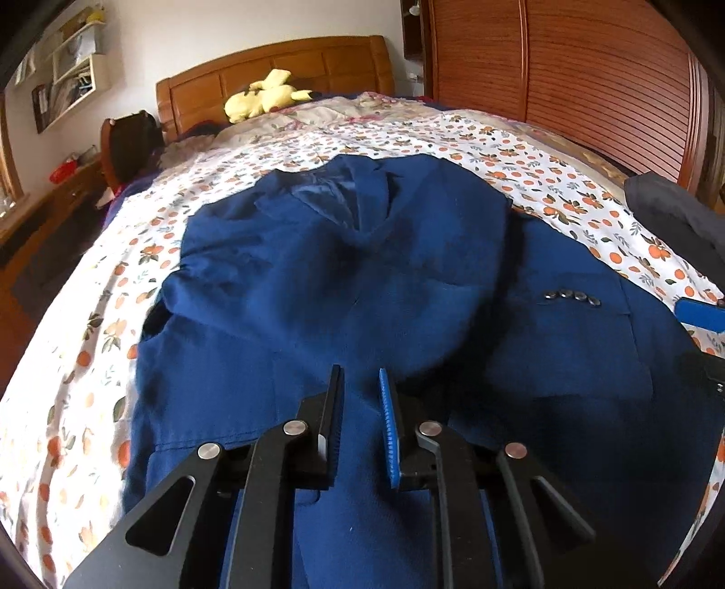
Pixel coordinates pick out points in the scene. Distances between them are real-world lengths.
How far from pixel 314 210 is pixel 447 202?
174 millimetres

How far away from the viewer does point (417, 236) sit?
0.898ft

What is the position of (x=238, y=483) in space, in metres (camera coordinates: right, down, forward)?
(-0.034, 0.050, 0.061)

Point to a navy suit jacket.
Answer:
[363, 295]

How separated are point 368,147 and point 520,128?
466mm

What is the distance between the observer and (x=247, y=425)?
0.510 ft

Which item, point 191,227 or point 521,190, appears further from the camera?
point 521,190

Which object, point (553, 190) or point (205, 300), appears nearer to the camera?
point (205, 300)

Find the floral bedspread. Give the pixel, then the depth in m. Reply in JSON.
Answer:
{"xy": [544, 200], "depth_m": 0.368}

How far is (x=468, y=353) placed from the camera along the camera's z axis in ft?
0.534

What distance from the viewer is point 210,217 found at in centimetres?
35.2

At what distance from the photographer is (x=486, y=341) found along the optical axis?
16.8cm

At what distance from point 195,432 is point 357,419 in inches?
4.47

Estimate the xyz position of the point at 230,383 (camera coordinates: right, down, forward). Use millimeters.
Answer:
(-92, 56, 177)

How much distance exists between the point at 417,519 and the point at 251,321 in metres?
0.175

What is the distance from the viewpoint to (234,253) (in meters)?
0.291

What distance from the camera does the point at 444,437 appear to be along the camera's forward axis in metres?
0.073

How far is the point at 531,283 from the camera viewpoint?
0.210 m

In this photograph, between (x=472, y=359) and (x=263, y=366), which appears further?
(x=263, y=366)
